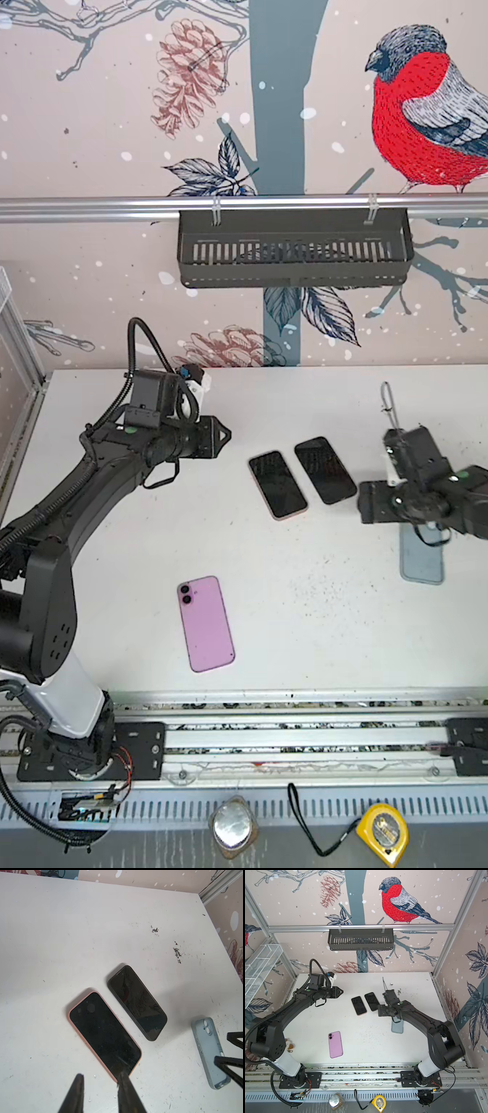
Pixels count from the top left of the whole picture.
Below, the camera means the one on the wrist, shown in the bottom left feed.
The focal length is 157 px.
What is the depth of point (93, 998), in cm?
28.6
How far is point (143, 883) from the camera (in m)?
0.483
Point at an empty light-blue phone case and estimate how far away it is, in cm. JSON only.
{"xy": [209, 1054], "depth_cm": 38.2}
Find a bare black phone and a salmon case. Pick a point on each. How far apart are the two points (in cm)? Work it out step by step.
Bare black phone: at (138, 1002), depth ≈ 32.9 cm
Salmon case: at (104, 1035), depth ≈ 27.5 cm
Difference across the image ≈ 8.7 cm
Depth difference = 32.9 - 27.5 = 5.4 cm
Distance = √(difference across the image² + depth difference²) = √(8.7² + 5.4²) = 10.2 cm
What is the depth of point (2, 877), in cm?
29.4
